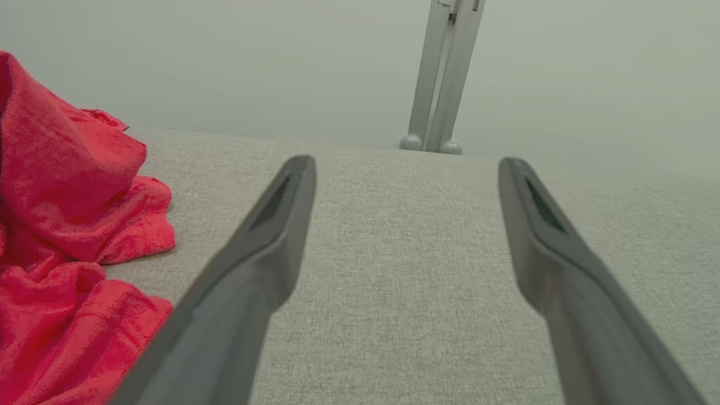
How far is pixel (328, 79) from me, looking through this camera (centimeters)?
~73.9 cm
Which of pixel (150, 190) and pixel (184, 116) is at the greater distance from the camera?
pixel (184, 116)
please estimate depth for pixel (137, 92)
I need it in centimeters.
~74.2 cm
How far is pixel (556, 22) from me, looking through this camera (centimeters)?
~68.2 cm
